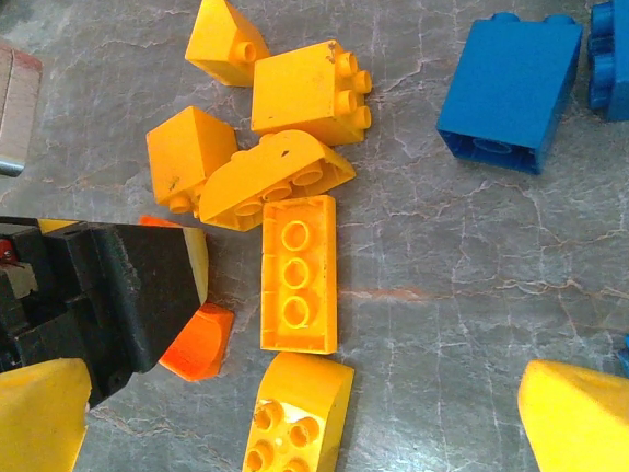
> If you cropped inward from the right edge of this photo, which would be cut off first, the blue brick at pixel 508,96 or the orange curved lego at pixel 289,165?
the blue brick
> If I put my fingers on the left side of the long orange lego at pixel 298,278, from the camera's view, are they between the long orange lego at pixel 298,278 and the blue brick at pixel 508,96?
no
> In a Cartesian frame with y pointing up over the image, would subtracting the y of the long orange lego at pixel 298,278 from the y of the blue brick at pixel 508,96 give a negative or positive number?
positive
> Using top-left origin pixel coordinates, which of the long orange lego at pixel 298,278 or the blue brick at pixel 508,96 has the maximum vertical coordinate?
the long orange lego
